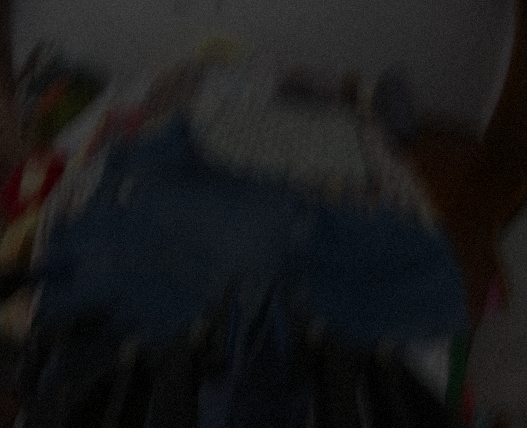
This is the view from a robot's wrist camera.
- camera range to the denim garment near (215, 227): 0.275 m
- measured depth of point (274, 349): 0.167 m
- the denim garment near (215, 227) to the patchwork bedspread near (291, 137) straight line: 0.212 m
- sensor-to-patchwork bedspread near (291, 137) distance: 0.383 m
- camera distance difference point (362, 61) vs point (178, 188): 0.829 m
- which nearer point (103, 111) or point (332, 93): point (332, 93)
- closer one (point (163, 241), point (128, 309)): point (128, 309)
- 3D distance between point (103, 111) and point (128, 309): 0.940 m
